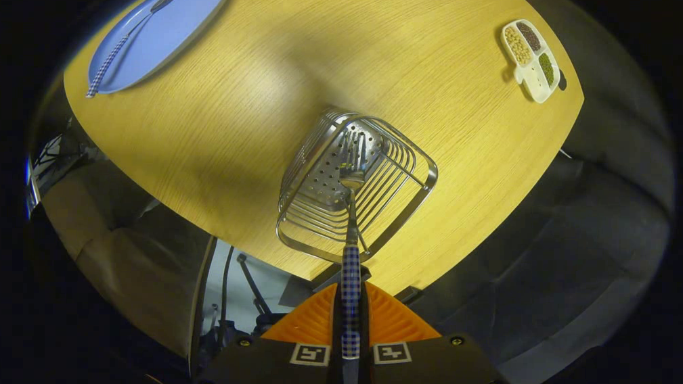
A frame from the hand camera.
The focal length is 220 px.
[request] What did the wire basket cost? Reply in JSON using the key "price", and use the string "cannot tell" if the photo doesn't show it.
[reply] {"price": "cannot tell"}
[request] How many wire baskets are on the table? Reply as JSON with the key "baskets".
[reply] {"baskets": 1}
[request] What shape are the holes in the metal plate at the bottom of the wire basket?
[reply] Small and round
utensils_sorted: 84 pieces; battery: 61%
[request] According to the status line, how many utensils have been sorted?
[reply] 84 pieces
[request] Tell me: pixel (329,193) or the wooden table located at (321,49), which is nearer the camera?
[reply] The wooden table located at (321,49)
